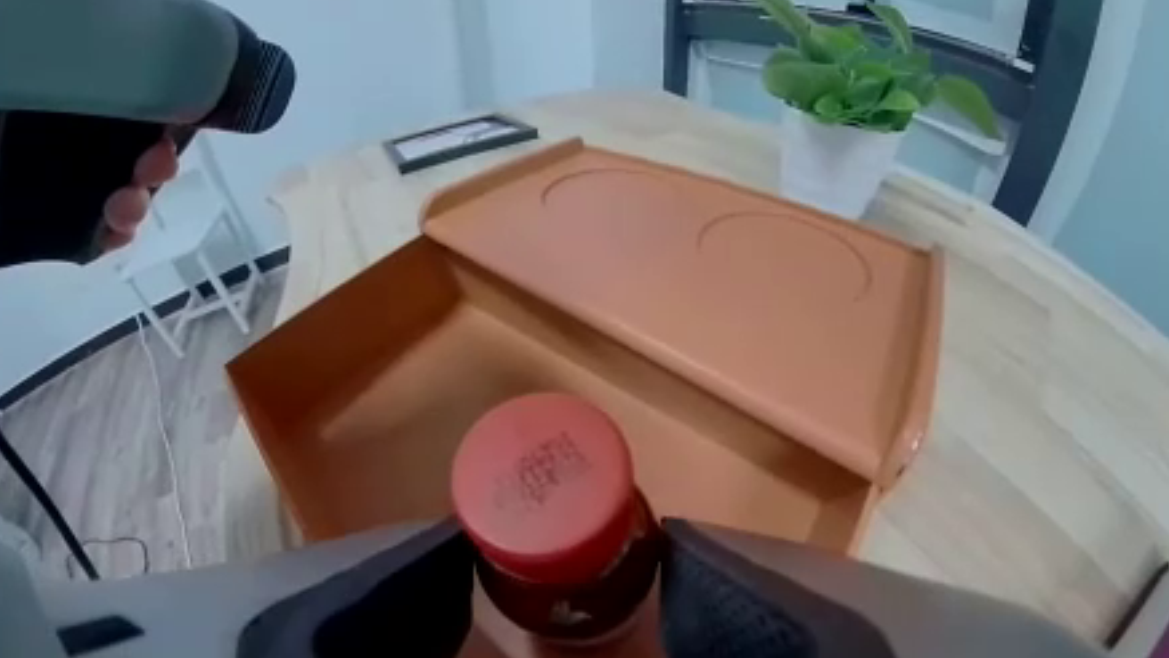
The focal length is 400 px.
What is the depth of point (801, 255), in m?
0.171
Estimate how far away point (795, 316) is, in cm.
14.3
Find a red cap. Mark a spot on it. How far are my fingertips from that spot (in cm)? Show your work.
Where the fingertips would meet: pixel (539, 515), depth ~ 10.7 cm
Red cap: pixel (544, 496), depth ~ 6.2 cm
Forward = object depth - fingertip depth = 6.2 - 10.7 = -4.5 cm
Right of the fingertips ~ 0.4 cm
Down from the fingertips ~ -2.6 cm
Distance = sqrt(forward**2 + right**2 + down**2) = sqrt((-4.5)**2 + 0.4**2 + (-2.6)**2) = 5.2 cm
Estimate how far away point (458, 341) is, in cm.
23.9
